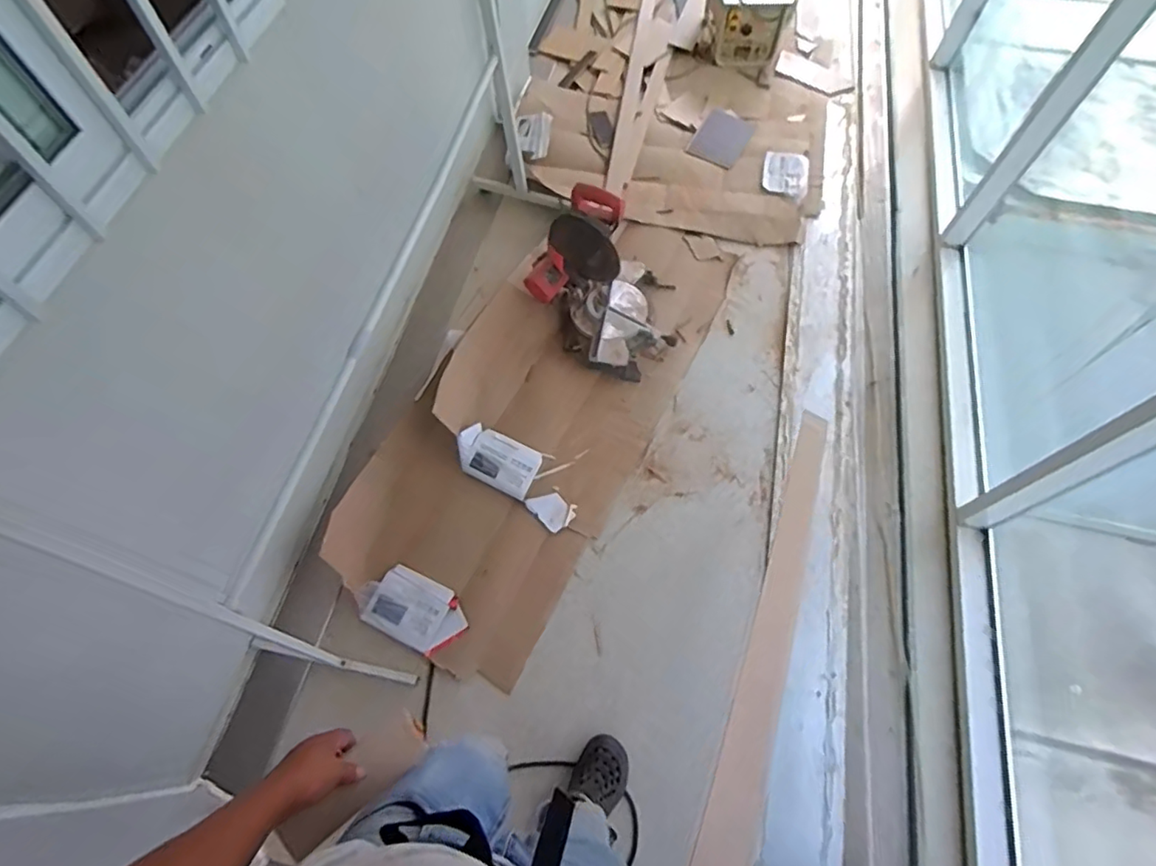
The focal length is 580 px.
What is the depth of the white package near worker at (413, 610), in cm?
153.5
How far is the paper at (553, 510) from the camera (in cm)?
168.0
